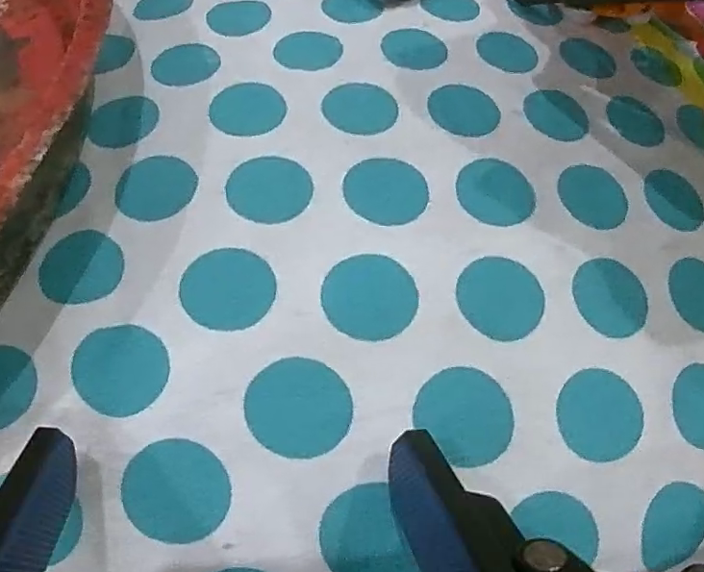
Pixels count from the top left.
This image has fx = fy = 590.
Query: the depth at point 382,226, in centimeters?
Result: About 15.9 cm.
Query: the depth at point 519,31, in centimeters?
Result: About 21.1 cm.
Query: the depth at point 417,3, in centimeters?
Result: About 21.5 cm.
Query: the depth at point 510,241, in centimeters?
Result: About 15.9 cm.
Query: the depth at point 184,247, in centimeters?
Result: About 15.1 cm.
